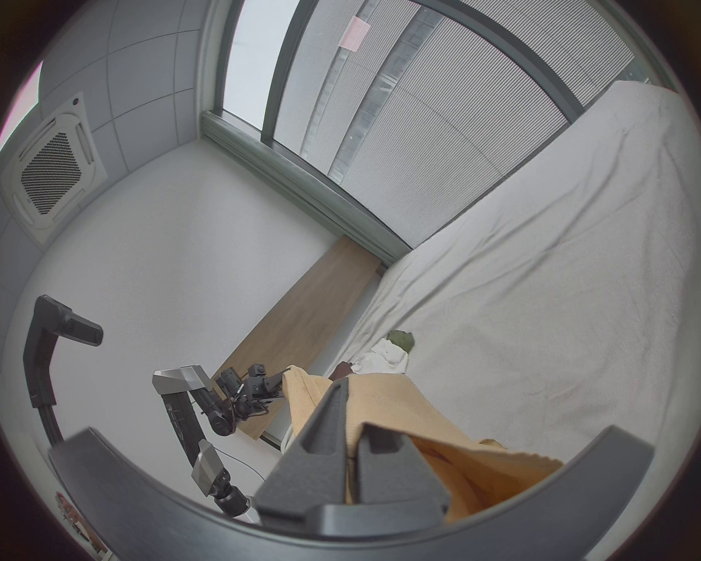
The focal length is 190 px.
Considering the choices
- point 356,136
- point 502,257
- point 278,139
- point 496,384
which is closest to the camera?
point 496,384

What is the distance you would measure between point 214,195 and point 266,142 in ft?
2.138

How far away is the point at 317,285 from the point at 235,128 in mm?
1632

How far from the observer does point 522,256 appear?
369 mm

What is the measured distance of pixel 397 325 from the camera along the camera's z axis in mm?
729

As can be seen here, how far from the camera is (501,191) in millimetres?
673

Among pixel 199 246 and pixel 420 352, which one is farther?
pixel 199 246

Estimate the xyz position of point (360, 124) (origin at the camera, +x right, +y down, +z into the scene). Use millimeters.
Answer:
(69, -1008, 1010)

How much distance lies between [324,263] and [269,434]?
115.3 cm

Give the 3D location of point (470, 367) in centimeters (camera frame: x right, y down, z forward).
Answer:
(24.5, 17.6, 32.4)

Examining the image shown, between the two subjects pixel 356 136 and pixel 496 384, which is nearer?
pixel 496 384

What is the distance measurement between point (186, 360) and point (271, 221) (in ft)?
3.759

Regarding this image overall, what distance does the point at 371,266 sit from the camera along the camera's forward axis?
4.935 ft

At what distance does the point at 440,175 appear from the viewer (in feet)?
3.243

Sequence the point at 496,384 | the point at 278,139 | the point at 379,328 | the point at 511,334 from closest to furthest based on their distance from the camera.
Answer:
the point at 496,384
the point at 511,334
the point at 379,328
the point at 278,139

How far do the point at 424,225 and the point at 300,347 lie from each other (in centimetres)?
114.9

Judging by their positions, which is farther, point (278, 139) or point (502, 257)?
point (278, 139)

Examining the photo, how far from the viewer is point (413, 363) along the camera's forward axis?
0.498m

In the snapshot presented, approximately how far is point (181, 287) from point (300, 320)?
0.807 m

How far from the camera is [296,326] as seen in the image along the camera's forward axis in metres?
1.103

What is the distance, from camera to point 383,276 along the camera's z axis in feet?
4.940

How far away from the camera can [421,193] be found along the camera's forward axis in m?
1.130

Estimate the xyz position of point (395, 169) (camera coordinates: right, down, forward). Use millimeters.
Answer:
(299, -729, 1117)
